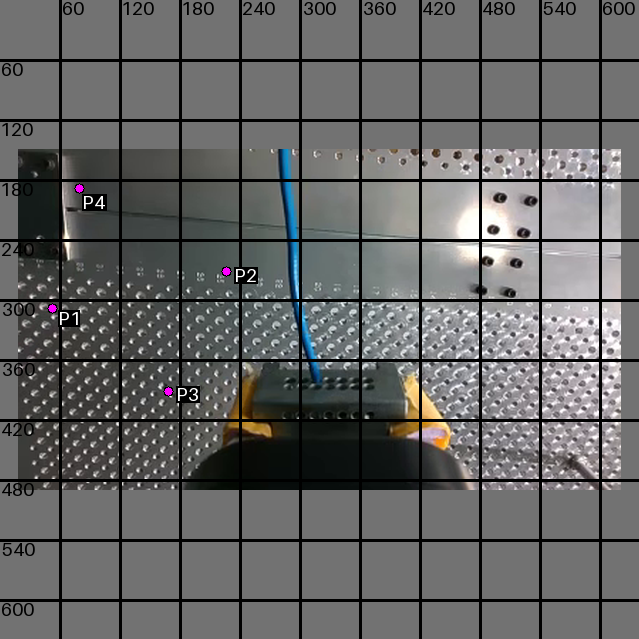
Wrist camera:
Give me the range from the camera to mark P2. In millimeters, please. About 435 mm
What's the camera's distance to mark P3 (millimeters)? About 474 mm
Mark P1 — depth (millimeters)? About 446 mm
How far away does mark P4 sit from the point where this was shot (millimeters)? About 410 mm
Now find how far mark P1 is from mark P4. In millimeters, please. About 128 mm
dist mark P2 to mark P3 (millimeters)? About 151 mm
